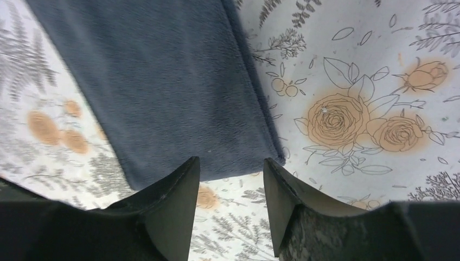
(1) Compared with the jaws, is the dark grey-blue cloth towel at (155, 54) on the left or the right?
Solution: Left
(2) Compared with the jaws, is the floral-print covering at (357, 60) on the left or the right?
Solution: Right
